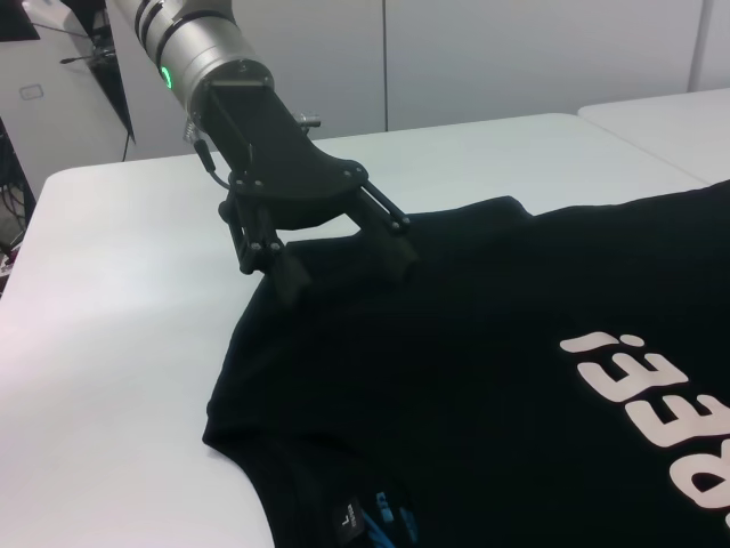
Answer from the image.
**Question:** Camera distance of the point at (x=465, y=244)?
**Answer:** It's about 53.5 centimetres away.

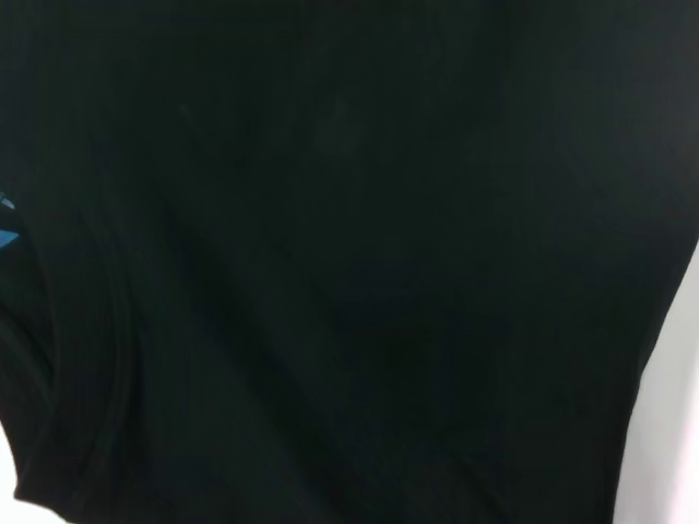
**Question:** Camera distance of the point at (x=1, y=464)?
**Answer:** It's about 24.0 centimetres away.

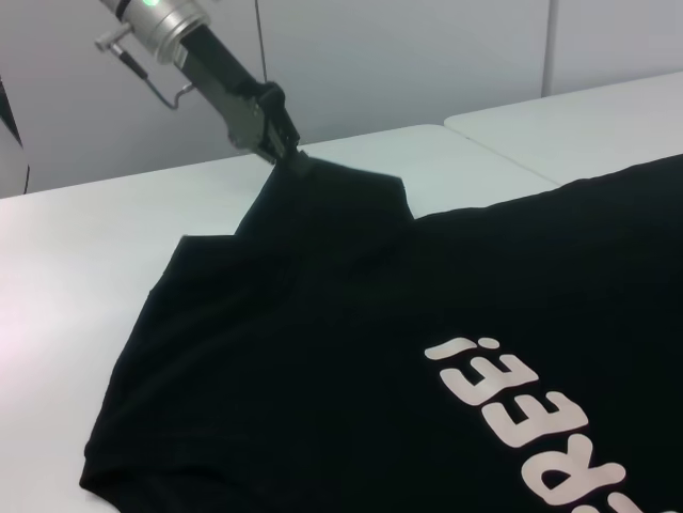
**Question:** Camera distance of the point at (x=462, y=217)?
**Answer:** It's about 58.6 centimetres away.

